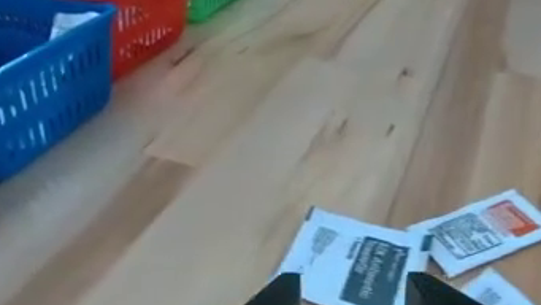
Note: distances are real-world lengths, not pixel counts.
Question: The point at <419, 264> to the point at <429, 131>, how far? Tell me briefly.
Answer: ~10.8 centimetres

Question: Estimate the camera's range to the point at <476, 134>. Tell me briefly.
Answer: Somewhere near 28.7 centimetres.

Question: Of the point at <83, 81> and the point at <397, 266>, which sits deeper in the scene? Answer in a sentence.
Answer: The more distant is the point at <83, 81>.

